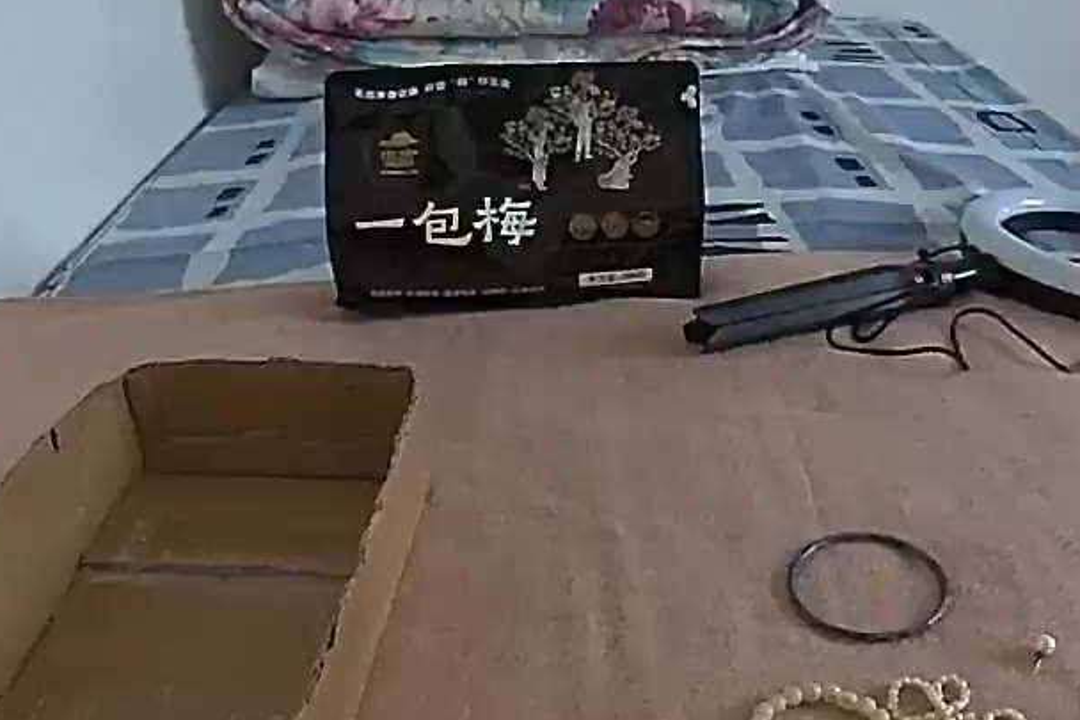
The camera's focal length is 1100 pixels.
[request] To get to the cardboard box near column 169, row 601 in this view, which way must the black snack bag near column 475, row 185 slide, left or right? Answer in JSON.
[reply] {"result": "left"}
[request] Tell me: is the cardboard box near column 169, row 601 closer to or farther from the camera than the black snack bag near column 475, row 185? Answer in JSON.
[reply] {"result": "closer"}
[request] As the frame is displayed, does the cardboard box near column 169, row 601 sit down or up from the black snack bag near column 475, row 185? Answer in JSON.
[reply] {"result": "down"}
